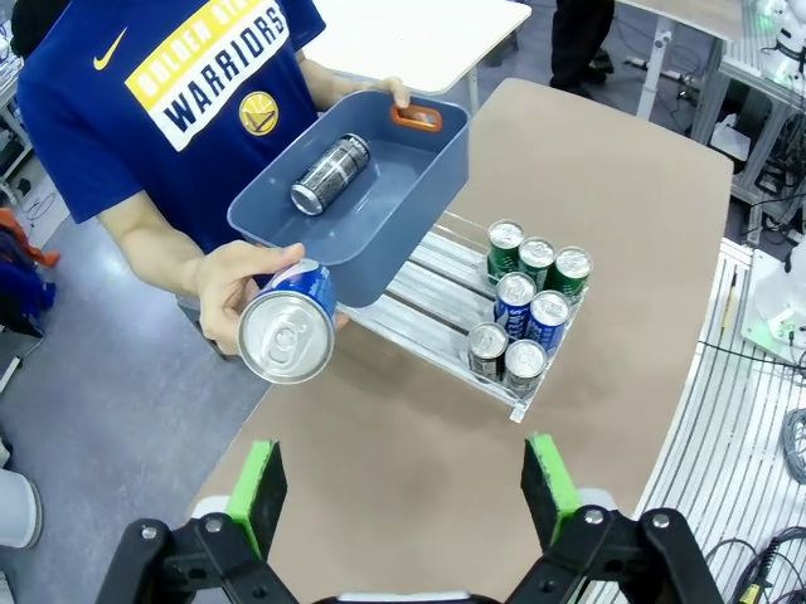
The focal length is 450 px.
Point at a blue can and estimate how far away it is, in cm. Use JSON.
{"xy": [516, 290], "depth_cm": 58.7}
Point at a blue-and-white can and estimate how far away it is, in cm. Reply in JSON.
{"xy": [286, 330], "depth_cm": 27.4}
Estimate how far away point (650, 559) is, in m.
0.08
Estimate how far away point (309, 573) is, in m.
0.59
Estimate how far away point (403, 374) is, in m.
0.71
